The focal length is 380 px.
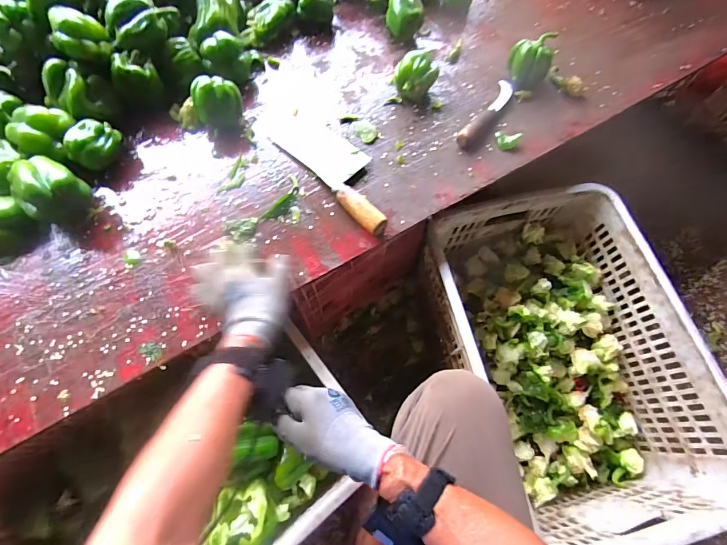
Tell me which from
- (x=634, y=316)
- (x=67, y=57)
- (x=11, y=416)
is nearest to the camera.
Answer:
(x=11, y=416)

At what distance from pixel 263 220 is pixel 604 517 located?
685mm

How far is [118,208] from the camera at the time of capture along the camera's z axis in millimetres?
569

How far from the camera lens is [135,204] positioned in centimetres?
57.6

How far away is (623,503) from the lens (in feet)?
2.02

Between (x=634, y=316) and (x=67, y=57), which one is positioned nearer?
(x=67, y=57)

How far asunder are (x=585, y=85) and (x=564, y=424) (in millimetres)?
630

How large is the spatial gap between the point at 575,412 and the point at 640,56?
26.92 inches

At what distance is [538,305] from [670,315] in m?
0.19

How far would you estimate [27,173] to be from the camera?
1.638 feet

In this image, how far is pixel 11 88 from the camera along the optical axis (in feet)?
2.04

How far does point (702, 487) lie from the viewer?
1.960ft

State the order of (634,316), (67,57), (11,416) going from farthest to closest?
(634,316) > (67,57) > (11,416)

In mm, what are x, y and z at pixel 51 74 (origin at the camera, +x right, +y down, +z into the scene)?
(-475, -301, 579)

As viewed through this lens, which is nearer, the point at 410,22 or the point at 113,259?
the point at 113,259

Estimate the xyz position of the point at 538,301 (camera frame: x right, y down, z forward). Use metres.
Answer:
(0.334, 0.056, 0.727)

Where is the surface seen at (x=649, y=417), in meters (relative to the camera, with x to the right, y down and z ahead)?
(0.511, 0.260, 0.681)

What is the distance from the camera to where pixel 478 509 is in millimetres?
363

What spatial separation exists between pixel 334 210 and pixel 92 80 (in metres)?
0.42

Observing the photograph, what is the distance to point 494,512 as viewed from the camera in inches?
14.36

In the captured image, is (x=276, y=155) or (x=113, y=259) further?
(x=276, y=155)

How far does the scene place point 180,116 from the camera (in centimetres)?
62.3

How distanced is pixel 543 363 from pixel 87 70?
2.950ft
